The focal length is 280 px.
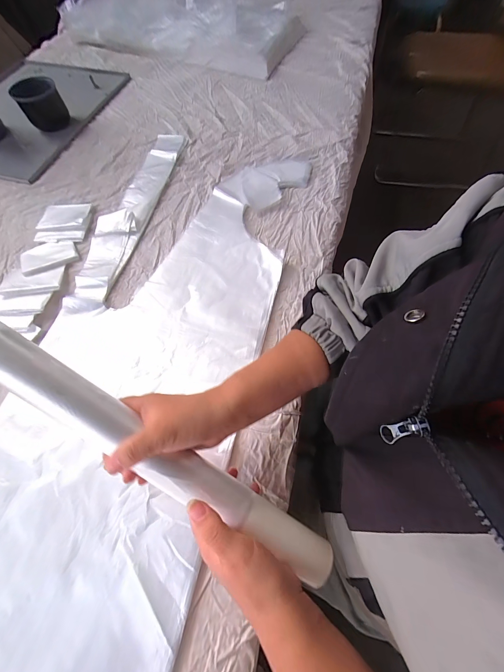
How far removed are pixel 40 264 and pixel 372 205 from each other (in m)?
1.50

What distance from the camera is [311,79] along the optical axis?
2.274 feet

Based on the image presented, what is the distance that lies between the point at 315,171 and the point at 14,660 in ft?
2.51

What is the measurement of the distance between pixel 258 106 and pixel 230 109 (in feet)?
0.22

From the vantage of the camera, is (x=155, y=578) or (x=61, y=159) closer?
(x=155, y=578)

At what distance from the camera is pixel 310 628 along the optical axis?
0.20 metres

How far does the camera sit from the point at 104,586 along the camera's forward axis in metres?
0.29

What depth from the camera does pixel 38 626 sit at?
279mm

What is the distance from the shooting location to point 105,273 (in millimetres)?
455

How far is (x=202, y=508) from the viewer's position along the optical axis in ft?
0.73

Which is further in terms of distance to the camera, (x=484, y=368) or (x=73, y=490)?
(x=73, y=490)

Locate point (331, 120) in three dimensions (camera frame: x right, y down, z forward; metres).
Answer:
(0.181, -0.483, 0.620)

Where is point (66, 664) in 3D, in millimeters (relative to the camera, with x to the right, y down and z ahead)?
(-168, 300, 265)

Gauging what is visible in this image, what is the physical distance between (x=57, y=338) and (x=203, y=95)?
0.68 m

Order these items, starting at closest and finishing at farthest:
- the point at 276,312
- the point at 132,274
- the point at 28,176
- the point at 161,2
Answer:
the point at 276,312 → the point at 132,274 → the point at 28,176 → the point at 161,2

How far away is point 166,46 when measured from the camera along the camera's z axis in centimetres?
76.9

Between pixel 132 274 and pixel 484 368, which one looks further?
pixel 132 274

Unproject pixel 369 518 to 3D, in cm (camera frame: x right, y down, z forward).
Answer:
(8.7, 13.5, 20.5)

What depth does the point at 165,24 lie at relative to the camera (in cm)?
77.5

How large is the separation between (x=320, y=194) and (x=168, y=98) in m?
0.48

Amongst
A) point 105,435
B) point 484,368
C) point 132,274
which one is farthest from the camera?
point 132,274

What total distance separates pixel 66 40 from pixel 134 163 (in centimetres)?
63.8

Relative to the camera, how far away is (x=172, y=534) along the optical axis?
30.0cm
